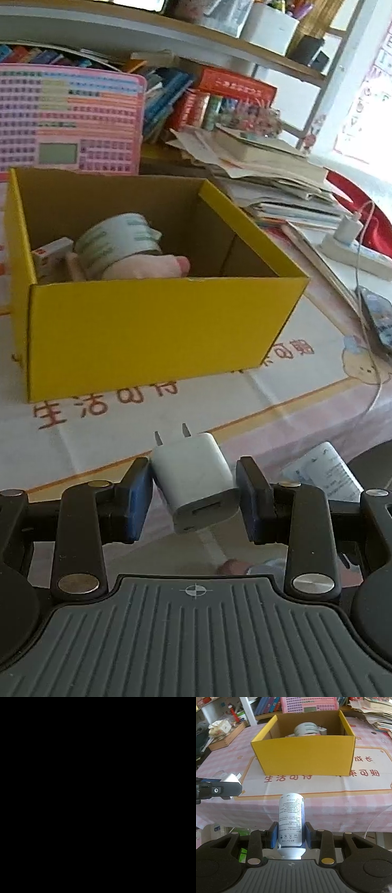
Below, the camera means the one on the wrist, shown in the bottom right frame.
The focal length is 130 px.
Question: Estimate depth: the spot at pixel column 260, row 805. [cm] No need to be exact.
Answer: approx. 31 centimeters

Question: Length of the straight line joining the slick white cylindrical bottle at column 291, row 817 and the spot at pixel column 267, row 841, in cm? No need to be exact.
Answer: approx. 4 centimeters

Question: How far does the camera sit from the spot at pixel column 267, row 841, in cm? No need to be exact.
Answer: approx. 9 centimeters

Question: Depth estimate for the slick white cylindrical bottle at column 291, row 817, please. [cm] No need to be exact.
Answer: approx. 13 centimeters

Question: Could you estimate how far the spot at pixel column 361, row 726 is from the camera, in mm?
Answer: approx. 491 millimeters

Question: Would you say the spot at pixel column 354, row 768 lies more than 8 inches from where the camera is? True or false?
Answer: true

